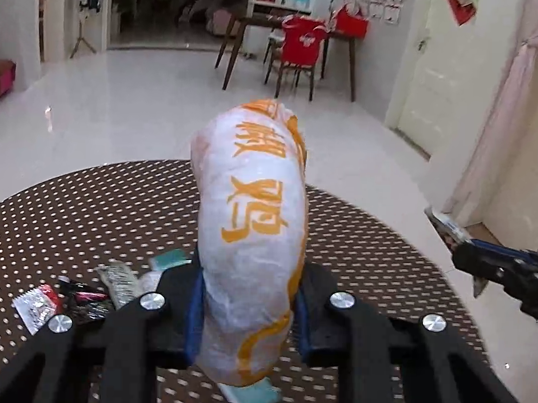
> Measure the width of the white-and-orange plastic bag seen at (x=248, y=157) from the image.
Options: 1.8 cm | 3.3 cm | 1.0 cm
3.3 cm
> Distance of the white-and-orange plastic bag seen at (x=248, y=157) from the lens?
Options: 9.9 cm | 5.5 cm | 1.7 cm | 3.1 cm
9.9 cm
